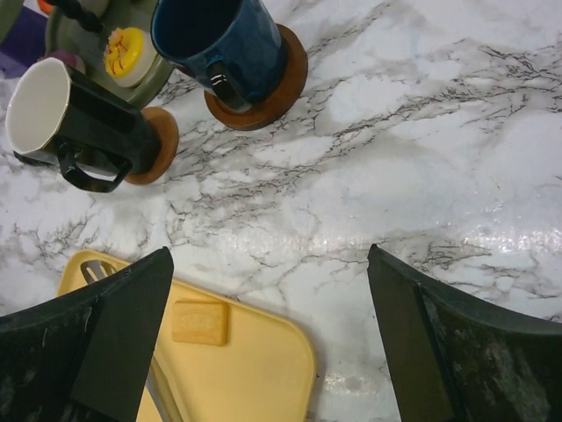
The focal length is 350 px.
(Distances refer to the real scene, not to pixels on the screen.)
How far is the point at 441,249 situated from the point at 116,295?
21.6 centimetres

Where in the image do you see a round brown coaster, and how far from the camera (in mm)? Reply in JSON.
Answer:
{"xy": [281, 83], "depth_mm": 314}

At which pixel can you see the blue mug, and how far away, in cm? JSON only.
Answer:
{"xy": [224, 40], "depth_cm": 24.4}

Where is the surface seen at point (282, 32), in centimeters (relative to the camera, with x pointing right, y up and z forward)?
(-0.1, 17.2, 32.7)

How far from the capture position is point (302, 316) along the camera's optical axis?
0.28 meters

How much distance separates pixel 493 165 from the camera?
240 millimetres

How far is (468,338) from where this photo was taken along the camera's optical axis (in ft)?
0.22

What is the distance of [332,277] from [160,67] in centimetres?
30.0

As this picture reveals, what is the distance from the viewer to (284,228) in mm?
298

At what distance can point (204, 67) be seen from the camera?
10.15 inches

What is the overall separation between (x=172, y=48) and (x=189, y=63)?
1.60 inches

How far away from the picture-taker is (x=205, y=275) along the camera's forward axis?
321 mm

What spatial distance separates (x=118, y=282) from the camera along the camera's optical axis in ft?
0.34

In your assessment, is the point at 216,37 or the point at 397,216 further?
the point at 216,37

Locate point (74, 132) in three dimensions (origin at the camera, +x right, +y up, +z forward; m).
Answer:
(-0.168, 0.064, 0.274)

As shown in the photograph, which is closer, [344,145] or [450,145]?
[450,145]

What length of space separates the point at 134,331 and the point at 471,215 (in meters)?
0.22

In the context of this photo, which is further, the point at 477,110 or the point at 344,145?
the point at 344,145

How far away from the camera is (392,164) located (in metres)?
0.27
